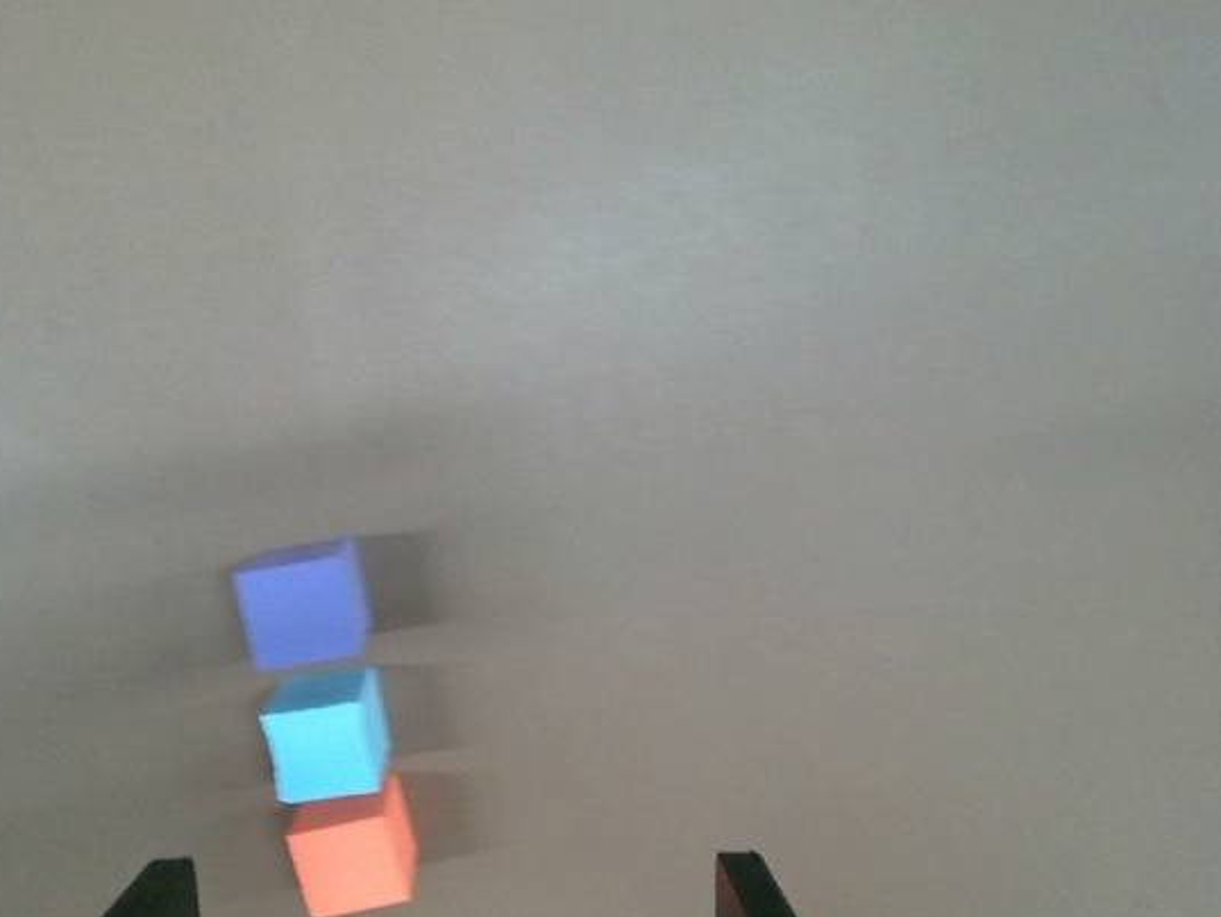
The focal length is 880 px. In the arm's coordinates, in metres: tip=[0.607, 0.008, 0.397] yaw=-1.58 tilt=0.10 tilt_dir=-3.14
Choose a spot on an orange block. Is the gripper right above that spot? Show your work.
Orange block: at (352, 845)
Going straight down, the gripper lands at: (491, 509)
Offset right in the image ≈ -0.088 m
Offset up in the image ≈ -0.198 m
Image right, in the arm's axes = (cos(yaw), sin(yaw)) = (cos(-1.58), sin(-1.58)) = (-0.009, -1.000)
Image up, in the arm's axes = (-sin(yaw), cos(yaw)) = (1.000, -0.009)
Move = offset right * image right + offset up * image up = -0.088 * (-0.009, -1.000) + (-0.198) * (1.000, -0.009) = (-0.197, 0.090) m
Target = tip + move = (0.607, 0.008) + (-0.197, 0.090) = (0.410, 0.098) m
Distance to move = sqrt((-0.197)^2 + 0.090^2) = 0.217 m
Lined up (within 0.02 m)? 0.217 >= 0.02, so no
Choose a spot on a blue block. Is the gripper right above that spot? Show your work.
Blue block: at (300, 595)
Going straight down, the gripper lands at: (491, 509)
Offset right in the image ≈ -0.108 m
Offset up in the image ≈ -0.038 m
Image right, in the arm's axes = (cos(yaw), sin(yaw)) = (cos(-1.58), sin(-1.58)) = (-0.009, -1.000)
Image up, in the arm's axes = (-sin(yaw), cos(yaw)) = (1.000, -0.009)
Move = offset right * image right + offset up * image up = -0.108 * (-0.009, -1.000) + (-0.038) * (1.000, -0.009) = (-0.037, 0.108) m
Target = tip + move = (0.607, 0.008) + (-0.037, 0.108) = (0.570, 0.116) m
Distance to move = sqrt((-0.037)^2 + 0.108^2) = 0.114 m
Lined up (within 0.02 m)? 0.114 >= 0.02, so no
